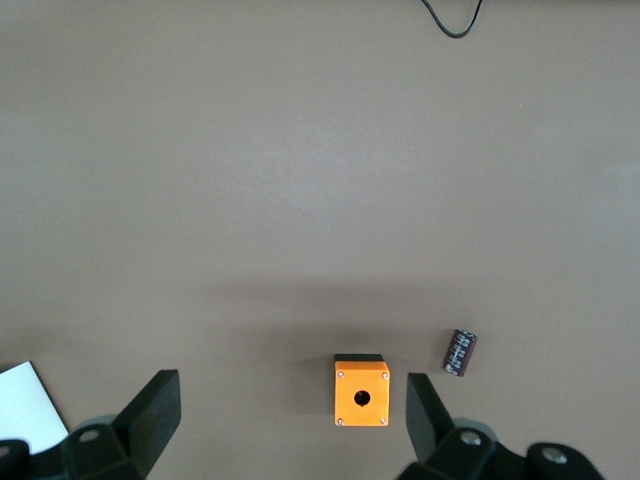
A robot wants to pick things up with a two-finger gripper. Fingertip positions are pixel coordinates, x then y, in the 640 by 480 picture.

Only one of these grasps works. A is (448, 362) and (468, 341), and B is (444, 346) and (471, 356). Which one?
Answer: B

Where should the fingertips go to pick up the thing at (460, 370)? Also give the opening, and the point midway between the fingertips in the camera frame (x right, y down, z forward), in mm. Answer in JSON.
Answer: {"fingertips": [[443, 336], [476, 358]], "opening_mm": 60, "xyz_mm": [203, 157, 570]}

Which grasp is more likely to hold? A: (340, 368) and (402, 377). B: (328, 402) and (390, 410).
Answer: B

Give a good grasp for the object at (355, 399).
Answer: [[328, 388], [391, 387]]

